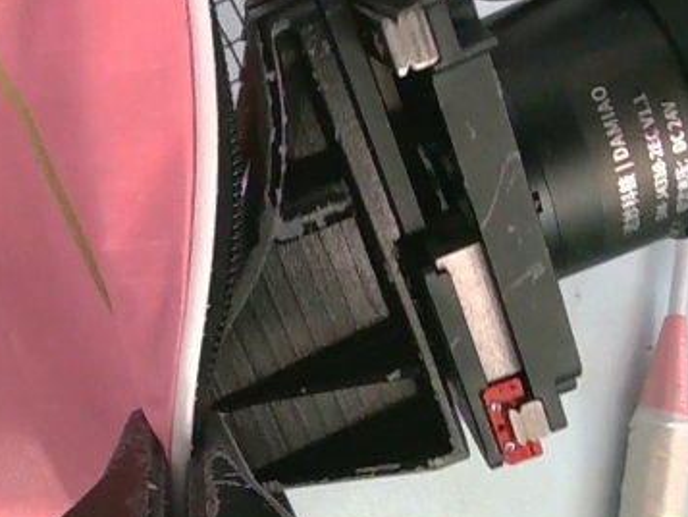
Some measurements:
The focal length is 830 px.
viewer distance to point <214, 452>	0.12 meters.
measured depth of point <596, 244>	0.17 meters.
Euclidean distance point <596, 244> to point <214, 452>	0.09 meters.
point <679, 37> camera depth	0.16 meters.
